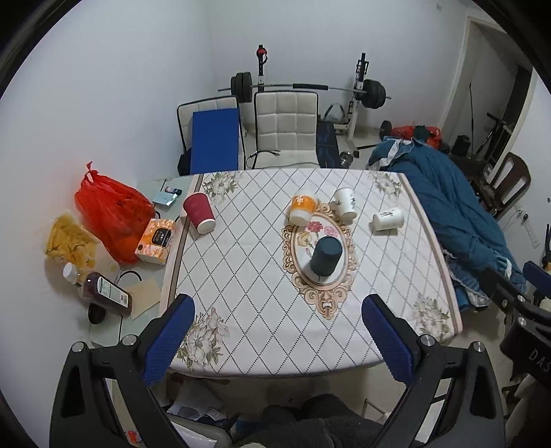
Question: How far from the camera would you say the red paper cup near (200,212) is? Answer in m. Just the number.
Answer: 0.583

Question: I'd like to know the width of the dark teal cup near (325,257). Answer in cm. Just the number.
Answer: 6.5

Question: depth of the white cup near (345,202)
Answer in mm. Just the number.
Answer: 610

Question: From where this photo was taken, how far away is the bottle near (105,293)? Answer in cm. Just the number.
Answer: 37.3

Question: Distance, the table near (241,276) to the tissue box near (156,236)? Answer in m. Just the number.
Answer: 0.282

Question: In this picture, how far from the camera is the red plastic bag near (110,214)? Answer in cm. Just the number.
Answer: 47.5

